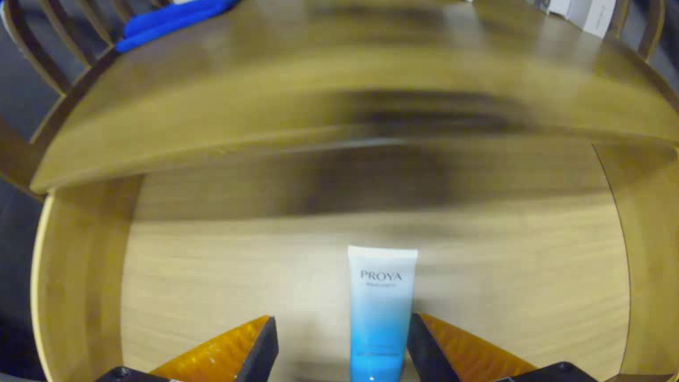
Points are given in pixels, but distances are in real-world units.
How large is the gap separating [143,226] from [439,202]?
264mm

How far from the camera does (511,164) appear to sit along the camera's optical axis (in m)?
0.208

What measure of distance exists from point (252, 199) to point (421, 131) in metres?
0.159

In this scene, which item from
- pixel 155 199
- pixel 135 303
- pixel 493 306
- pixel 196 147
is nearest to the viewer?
pixel 196 147

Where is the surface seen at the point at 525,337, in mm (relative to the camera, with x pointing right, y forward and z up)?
(133, 143, -116)

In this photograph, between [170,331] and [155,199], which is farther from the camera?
[155,199]

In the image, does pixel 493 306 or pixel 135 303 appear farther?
pixel 135 303

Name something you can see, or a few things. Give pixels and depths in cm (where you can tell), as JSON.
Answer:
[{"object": "tube", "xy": [380, 321]}, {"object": "open drawer", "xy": [80, 285]}, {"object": "desk", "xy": [336, 81], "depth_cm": 12.0}]

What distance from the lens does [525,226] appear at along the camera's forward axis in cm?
18.3

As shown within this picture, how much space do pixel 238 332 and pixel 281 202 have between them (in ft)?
0.405

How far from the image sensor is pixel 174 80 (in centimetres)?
14.5

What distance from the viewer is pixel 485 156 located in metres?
0.215

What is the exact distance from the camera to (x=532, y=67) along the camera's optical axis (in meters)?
0.117

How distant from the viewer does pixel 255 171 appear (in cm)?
23.4

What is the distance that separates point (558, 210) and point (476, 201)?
8.0 cm

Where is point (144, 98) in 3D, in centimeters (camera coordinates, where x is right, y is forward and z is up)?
(-12.5, 14.2, 7.1)

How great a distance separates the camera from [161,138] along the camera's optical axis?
11.9 centimetres

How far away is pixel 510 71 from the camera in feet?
0.379
